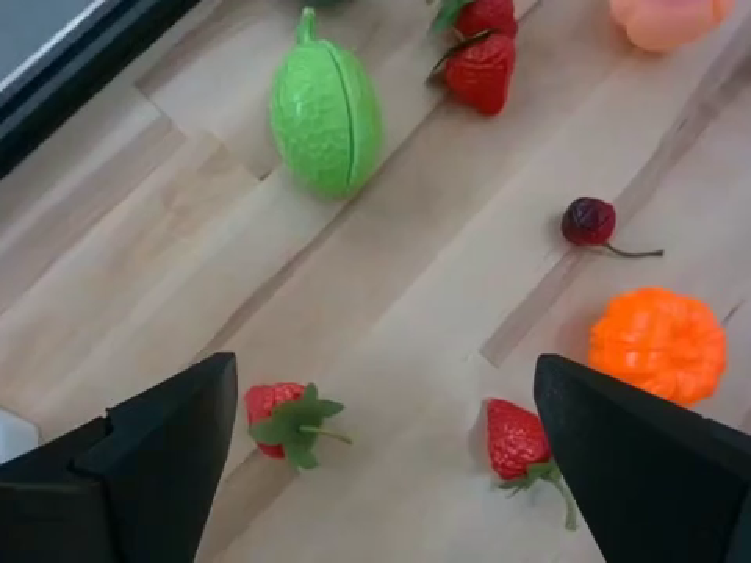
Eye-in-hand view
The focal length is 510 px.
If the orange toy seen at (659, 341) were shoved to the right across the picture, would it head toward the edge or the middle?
the edge
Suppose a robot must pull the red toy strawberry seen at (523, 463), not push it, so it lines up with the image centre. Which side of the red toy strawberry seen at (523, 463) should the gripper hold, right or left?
left
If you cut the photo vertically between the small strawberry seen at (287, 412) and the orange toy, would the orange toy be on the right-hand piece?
yes
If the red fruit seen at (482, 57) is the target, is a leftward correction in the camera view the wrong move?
yes
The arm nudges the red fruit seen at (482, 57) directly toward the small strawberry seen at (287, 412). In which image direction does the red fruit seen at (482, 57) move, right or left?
left
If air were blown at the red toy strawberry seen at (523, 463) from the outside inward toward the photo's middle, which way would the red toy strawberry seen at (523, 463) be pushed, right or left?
left
